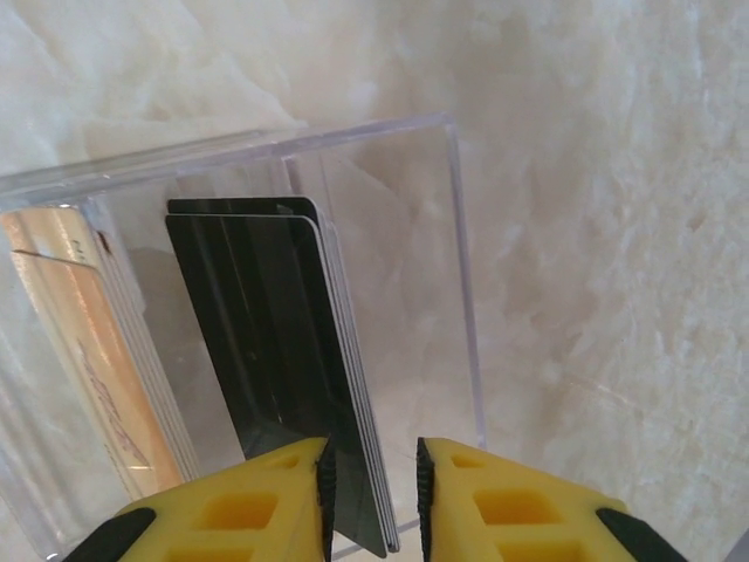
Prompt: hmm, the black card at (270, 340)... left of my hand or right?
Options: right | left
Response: left

